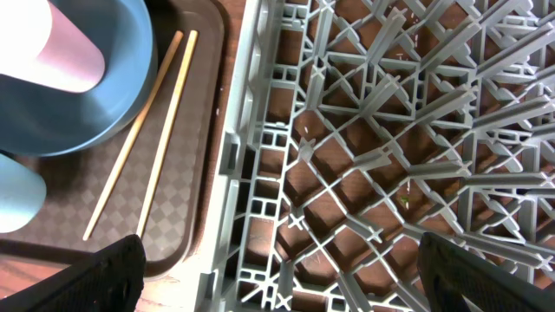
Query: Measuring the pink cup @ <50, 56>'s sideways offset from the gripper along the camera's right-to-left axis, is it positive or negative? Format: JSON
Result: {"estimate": "positive"}
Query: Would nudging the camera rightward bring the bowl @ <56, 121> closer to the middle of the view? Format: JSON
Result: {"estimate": "no"}
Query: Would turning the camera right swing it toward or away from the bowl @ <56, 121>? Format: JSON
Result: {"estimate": "away from"}
